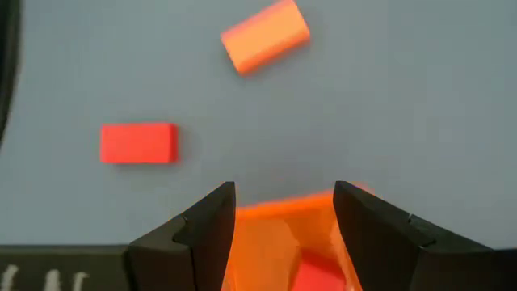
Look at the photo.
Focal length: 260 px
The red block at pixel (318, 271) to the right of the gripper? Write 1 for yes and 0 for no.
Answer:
1
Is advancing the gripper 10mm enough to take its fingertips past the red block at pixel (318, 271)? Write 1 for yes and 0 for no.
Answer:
0
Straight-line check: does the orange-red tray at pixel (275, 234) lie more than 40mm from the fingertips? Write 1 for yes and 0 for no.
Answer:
1
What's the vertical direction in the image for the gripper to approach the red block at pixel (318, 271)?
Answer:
down
